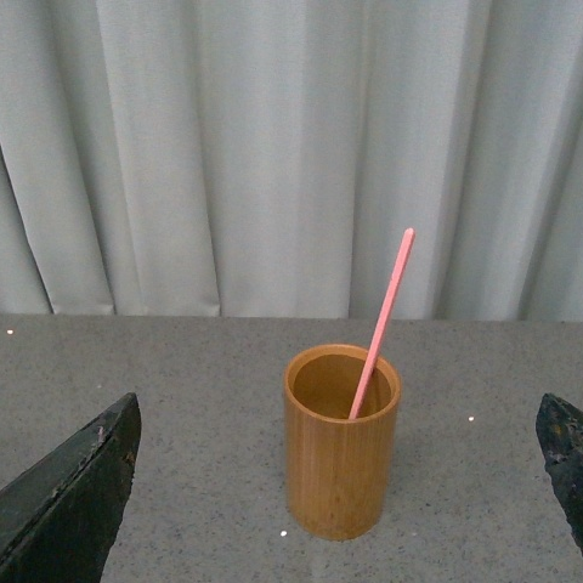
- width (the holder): 74 mm
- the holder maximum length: 149 mm
